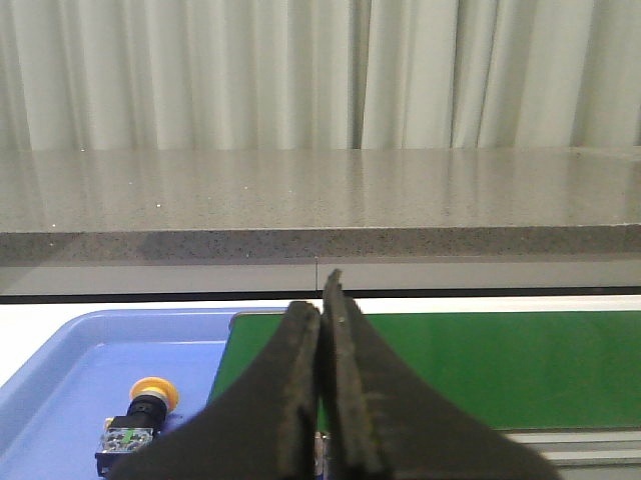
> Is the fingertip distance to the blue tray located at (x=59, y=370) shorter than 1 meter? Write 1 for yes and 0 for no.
1
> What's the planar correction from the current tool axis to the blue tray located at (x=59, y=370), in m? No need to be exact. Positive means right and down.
(-0.23, 0.22)
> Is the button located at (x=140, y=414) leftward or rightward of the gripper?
left
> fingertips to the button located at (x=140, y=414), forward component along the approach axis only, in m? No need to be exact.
0.20
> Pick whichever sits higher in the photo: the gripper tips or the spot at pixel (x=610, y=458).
the gripper tips
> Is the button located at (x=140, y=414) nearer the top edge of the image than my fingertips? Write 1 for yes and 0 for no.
0
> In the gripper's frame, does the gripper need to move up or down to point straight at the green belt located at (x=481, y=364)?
down
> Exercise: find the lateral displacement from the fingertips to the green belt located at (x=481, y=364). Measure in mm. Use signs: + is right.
122
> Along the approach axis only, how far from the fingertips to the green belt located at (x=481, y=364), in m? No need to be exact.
0.21
